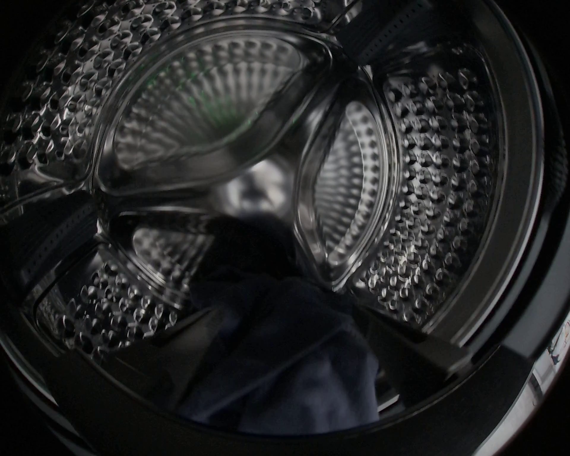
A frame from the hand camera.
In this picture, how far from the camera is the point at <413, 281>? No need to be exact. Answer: 0.20 m
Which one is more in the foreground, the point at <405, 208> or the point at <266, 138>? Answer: the point at <266, 138>
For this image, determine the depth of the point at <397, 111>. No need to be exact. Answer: 0.17 m
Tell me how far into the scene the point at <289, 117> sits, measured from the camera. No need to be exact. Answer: 0.15 m
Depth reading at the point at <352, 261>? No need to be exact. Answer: 0.29 m
